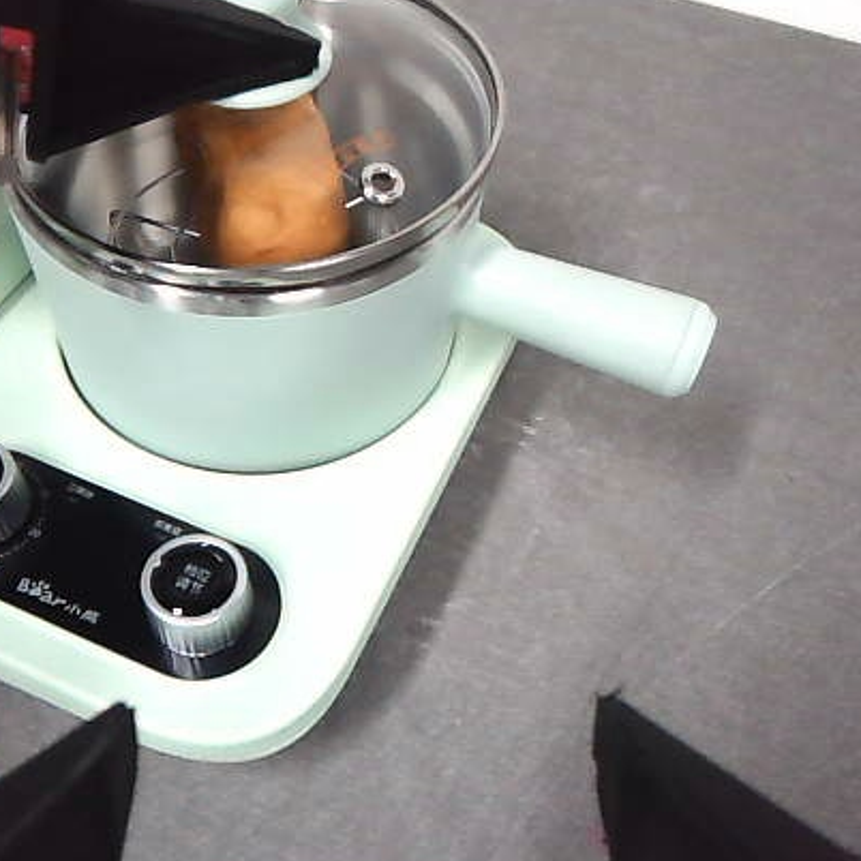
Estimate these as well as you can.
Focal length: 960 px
### Please tell me if, in the camera image, the end effector must shift up or down to be aimed at the orange-brown potato at pixel x=266, y=180.
up

### Horizontal and vertical move so the jaws point at the pot at pixel x=243, y=365?
left 0.037 m and up 0.005 m

### Relative to the hand, does the orange-brown potato at pixel x=266, y=180 fall on the left or right?
left

### What's the horizontal offset of the lid at pixel x=401, y=86 from the tool tip in this view?
right 0.012 m

### Homework: in the wrist camera image, how far above or below the gripper axis is the lid at pixel x=401, y=86?
up 0.084 m

